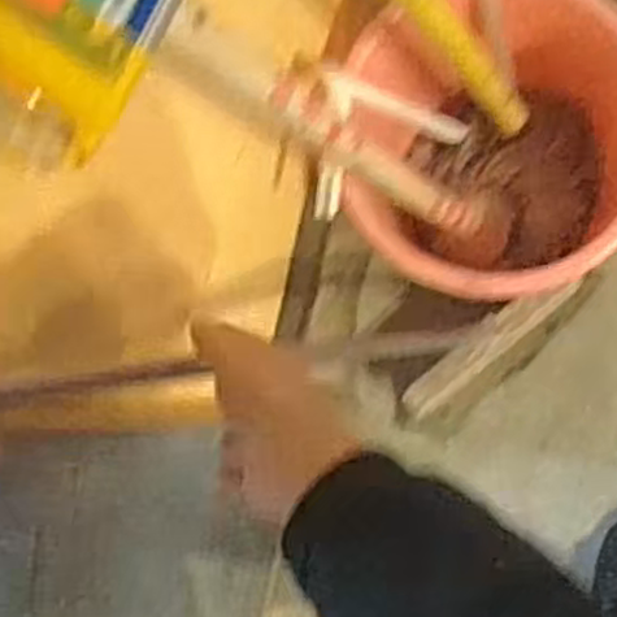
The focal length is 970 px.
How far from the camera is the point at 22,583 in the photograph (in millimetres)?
1148

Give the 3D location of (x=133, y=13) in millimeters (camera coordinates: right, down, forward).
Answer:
(-71, -122, 413)

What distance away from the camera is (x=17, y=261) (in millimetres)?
551

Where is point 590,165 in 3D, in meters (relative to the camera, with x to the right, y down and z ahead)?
(0.316, -0.161, 1.061)

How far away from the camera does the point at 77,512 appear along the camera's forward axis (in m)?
1.151

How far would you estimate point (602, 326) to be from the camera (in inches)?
45.22

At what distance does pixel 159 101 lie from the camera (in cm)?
65.3

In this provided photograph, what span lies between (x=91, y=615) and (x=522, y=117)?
2.453 feet

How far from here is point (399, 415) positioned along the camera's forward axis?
3.869 feet

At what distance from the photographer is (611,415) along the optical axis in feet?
3.765

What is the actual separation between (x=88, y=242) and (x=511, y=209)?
22.53 inches

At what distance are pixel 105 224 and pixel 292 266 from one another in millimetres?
396

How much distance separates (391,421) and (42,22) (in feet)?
2.835

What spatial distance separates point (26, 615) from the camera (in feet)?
3.796

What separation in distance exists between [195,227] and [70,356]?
0.571 feet

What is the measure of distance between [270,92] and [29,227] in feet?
0.498

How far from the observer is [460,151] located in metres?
1.096

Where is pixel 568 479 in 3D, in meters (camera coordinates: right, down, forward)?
(0.314, 0.207, 1.152)
